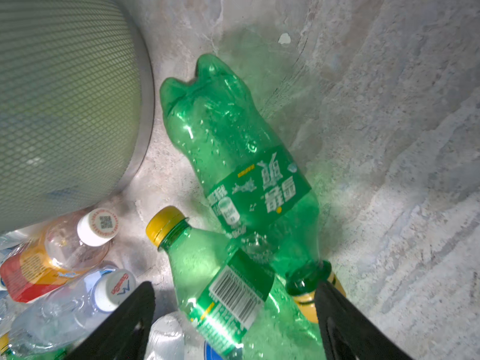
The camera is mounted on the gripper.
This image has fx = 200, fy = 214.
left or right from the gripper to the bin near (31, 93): Left.
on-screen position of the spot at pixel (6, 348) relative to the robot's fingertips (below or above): Below.
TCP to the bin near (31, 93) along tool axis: 4.2 cm.
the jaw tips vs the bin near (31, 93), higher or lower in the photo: Lower.
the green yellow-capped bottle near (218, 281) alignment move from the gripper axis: 0.8 cm to the left; 2.1 cm down.
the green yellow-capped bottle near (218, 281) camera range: 12.5 cm.
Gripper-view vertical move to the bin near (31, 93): Up.
